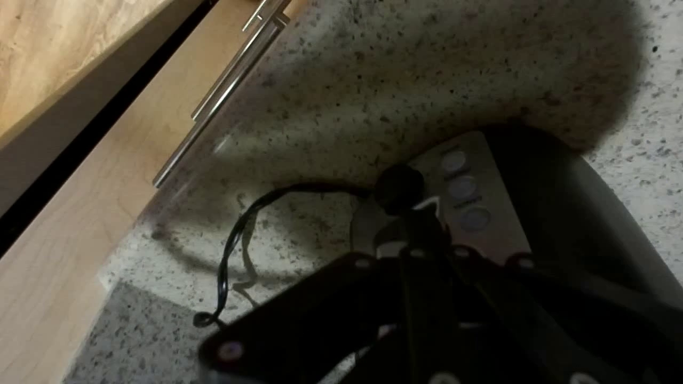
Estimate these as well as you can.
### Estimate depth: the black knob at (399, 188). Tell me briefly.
Roughly 20.9 centimetres.

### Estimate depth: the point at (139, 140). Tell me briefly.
Roughly 45.8 centimetres.

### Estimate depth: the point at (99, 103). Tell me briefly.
Roughly 51.5 centimetres.

